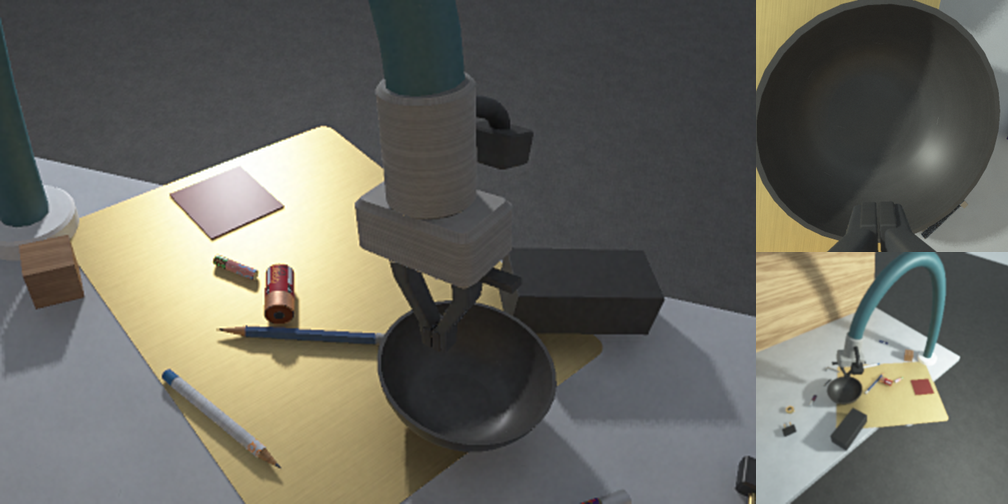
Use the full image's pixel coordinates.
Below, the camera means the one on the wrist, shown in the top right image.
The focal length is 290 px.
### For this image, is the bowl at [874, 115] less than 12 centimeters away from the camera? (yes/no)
no

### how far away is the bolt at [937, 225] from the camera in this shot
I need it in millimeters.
234 millimeters

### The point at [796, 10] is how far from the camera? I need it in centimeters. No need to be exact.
17 centimeters

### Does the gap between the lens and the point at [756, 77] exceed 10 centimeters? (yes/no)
yes

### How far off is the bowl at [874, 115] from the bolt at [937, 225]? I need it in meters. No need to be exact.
0.11 meters

